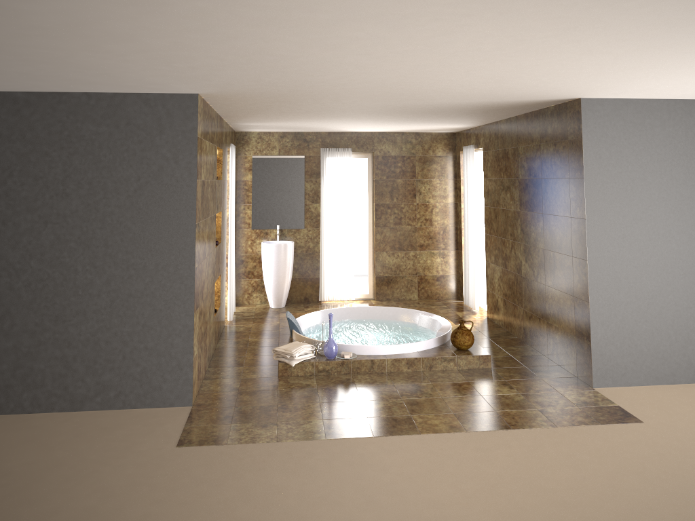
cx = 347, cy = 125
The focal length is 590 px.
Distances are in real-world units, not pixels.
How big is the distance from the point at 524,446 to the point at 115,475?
8.61 feet

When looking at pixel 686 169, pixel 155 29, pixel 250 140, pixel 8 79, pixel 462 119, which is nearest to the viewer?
pixel 155 29

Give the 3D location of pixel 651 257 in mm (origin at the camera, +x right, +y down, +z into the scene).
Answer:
(2678, 1162, 5171)

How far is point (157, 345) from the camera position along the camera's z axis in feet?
15.3

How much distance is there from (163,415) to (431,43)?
3.50 meters

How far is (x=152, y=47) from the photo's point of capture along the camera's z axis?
10.4 feet

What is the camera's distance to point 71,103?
15.6ft

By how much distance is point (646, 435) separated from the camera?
408 cm

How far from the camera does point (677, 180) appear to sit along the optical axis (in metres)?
5.26

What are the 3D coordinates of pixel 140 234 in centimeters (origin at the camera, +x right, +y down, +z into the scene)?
(-166, 87, 472)

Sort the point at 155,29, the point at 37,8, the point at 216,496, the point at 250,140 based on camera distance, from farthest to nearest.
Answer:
the point at 250,140
the point at 216,496
the point at 155,29
the point at 37,8

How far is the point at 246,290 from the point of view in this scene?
846 cm

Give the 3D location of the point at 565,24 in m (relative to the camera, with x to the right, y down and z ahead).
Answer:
(1.02, -0.47, 2.74)

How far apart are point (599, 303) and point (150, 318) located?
377 cm

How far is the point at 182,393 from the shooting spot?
4.64 meters

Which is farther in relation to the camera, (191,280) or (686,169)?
(686,169)

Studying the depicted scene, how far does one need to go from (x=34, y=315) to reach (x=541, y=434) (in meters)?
3.88

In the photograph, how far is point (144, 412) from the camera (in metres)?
4.52

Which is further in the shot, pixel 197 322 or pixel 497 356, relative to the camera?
pixel 497 356

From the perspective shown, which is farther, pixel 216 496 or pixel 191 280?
pixel 191 280

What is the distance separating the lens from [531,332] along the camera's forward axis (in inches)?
245

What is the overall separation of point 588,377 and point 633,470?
1.53 metres

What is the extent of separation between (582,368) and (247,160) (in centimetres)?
521
